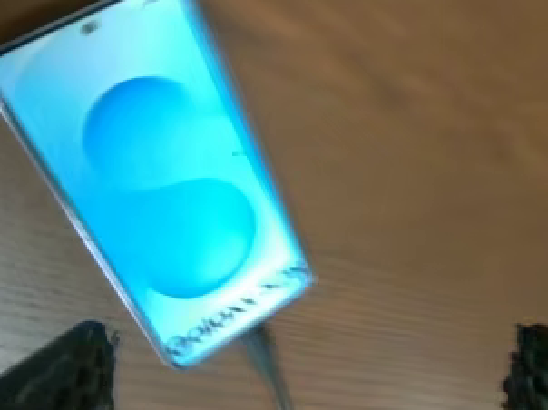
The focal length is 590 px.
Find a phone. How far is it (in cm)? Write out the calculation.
Position in the image: (113, 93)
Edges: (70, 217), (251, 134)
Size in pixels = sqrt((251 - 70)**2 + (217 - 134)**2) = 199 px
Actual size ~ 7.2 cm
Distance from the camera = focal length * actual size / size in pixels = 590 * 7.2 / 199 = 21.3 cm
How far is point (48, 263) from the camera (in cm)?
21.2
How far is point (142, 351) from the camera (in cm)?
24.2
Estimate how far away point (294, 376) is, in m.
0.29
